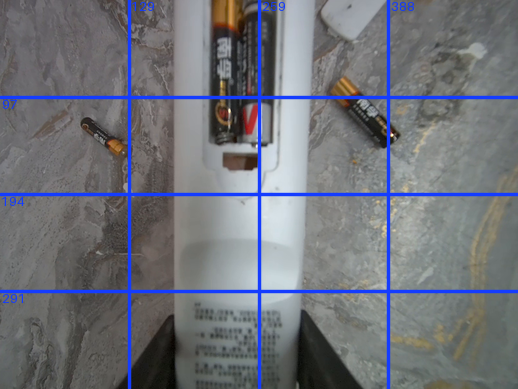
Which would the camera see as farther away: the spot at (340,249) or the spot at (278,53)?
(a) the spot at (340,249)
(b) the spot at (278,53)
(a) the spot at (340,249)
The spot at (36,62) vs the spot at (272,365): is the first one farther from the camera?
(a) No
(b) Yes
(b) Yes
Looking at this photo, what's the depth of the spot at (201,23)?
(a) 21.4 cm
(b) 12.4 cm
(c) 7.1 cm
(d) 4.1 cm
(c) 7.1 cm
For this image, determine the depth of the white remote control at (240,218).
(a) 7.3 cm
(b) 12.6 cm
(a) 7.3 cm
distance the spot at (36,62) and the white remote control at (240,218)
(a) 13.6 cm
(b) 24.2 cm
(b) 24.2 cm
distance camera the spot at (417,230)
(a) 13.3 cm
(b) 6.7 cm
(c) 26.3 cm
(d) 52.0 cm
(a) 13.3 cm
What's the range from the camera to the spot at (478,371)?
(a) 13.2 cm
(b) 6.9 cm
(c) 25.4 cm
(a) 13.2 cm
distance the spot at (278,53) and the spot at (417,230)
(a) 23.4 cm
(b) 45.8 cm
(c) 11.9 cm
(c) 11.9 cm
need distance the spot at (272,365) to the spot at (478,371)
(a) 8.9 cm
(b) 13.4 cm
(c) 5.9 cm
(b) 13.4 cm
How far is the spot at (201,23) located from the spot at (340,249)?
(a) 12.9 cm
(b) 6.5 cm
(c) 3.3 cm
(a) 12.9 cm
